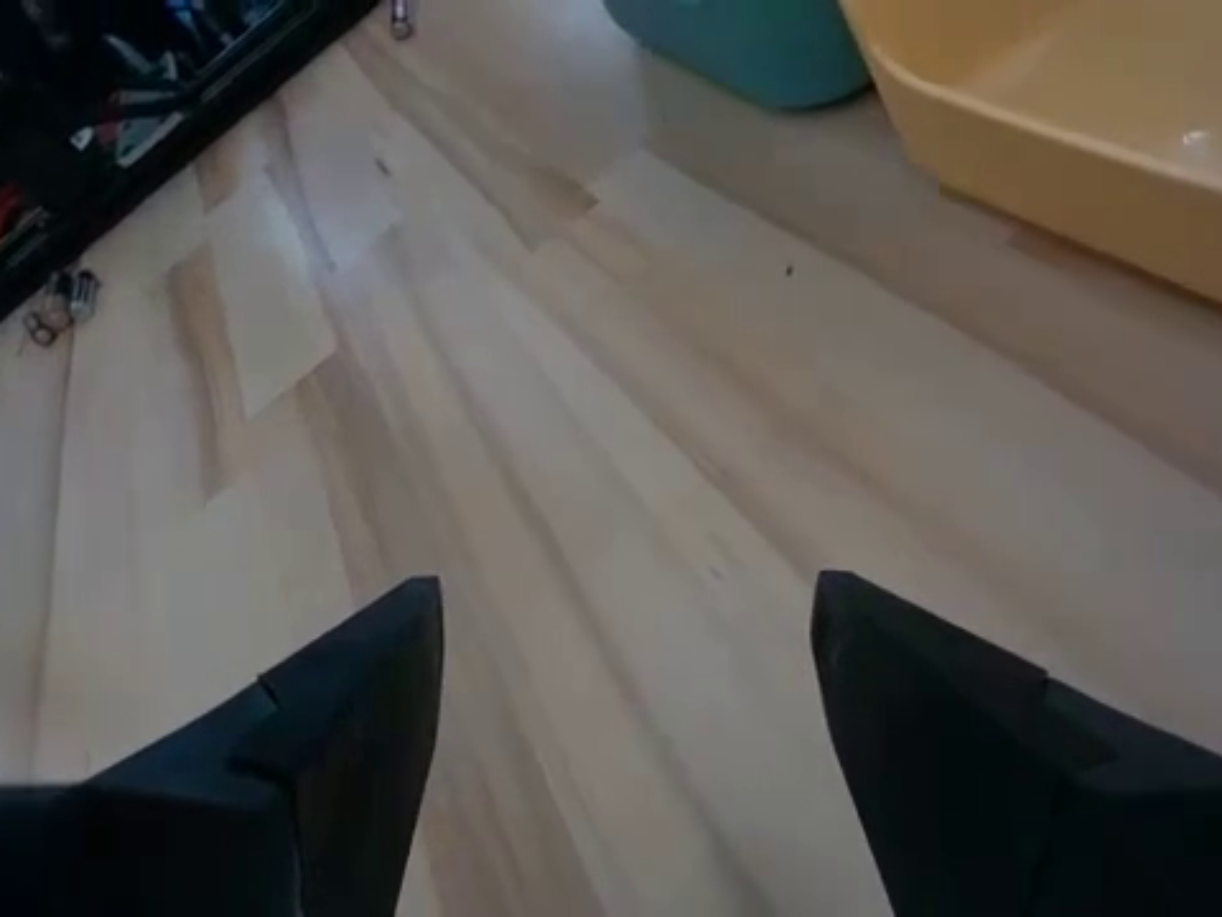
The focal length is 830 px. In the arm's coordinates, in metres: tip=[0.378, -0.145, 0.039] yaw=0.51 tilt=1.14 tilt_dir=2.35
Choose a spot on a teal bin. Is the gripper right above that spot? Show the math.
Teal bin: at (767, 47)
Where the gripper would land: (743, 733)
Error right in the picture ≈ 0.043 m
Error up in the picture ≈ 0.158 m
Picture right, in the arm's axes = (cos(yaw), sin(yaw)) = (cos(0.51), sin(0.51)) = (0.873, 0.488)
Picture up, in the arm's axes = (-sin(yaw), cos(yaw)) = (-0.488, 0.873)
Move = error right · picture right + error up · picture up = 0.043 · (0.873, 0.488) + 0.158 · (-0.488, 0.873) = (-0.040, 0.159) m
Goal = tip + move = (0.378, -0.145) + (-0.040, 0.159) = (0.338, 0.014) m
Length of the move = √((-0.040)² + 0.159²) = 0.164 m
Lined up (within 0.02 m)? 0.164 ≥ 0.02, so no
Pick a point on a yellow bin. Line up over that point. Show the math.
Yellow bin: at (1134, 118)
Where the gripper would land: (743, 733)
Error right in the picture ≈ 0.102 m
Error up in the picture ≈ 0.105 m
Picture right, in the arm's axes = (cos(yaw), sin(yaw)) = (cos(0.51), sin(0.51)) = (0.873, 0.488)
Picture up, in the arm's axes = (-sin(yaw), cos(yaw)) = (-0.488, 0.873)
Move = error right · picture right + error up · picture up = 0.102 · (0.873, 0.488) + 0.105 · (-0.488, 0.873) = (0.038, 0.141) m
Goal = tip + move = (0.378, -0.145) + (0.038, 0.141) = (0.416, -0.004) m
Length of the move = √(0.038² + 0.141²) = 0.146 m
Lined up before moving (within 0.02 m)? 0.146 ≥ 0.02, so no
